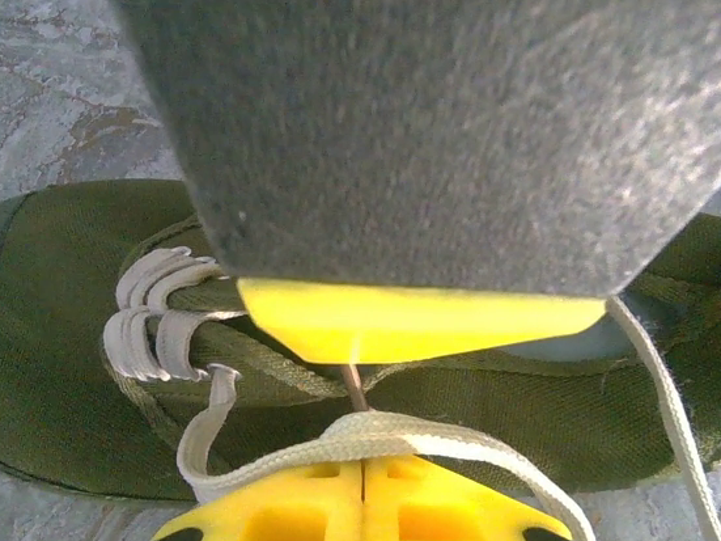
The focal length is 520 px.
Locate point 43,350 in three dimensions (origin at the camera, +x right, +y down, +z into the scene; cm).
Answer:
(-9.3, 2.3, 14.8)

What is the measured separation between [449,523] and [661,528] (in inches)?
4.27

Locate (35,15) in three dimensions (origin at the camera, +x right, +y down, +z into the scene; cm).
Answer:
(-16.7, -13.1, 26.4)

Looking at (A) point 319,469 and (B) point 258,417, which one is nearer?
(A) point 319,469

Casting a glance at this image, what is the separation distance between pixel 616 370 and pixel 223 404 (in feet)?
0.303

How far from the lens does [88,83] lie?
0.787ft

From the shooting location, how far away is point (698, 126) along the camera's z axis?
0.039m

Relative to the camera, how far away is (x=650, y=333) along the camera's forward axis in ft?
0.408

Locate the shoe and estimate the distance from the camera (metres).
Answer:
(49, 324), 0.149 metres

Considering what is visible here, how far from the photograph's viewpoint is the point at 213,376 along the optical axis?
0.111 meters

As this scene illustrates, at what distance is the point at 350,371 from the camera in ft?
0.341

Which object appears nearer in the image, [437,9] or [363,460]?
[437,9]

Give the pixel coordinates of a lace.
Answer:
(454, 435)

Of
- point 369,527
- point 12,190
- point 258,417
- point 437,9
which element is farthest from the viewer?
point 12,190

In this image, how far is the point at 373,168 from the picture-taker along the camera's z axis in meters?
0.038

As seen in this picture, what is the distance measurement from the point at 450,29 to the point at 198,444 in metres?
0.083

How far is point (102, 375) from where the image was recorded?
0.141 m

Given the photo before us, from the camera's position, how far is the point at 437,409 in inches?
4.82

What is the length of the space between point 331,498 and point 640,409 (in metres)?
0.083
